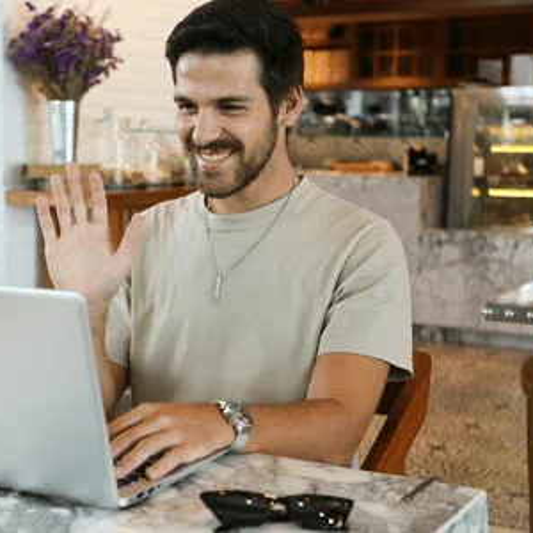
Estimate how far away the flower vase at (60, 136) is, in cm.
375.2
